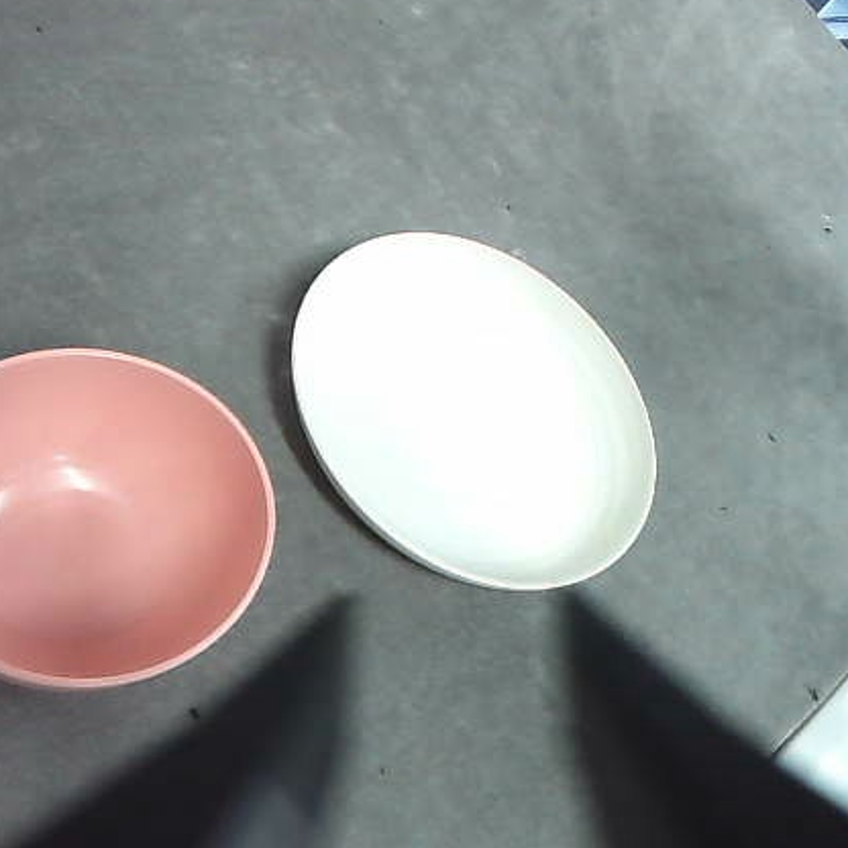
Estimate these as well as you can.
Relative to my fingers, the bowl located at (80,514) is on my left.
Distance from the claw tips to the white plate located at (473,412) is estimated at 349 millimeters.
The bowl located at (80,514) has a depth from the camera of 353 millimeters.
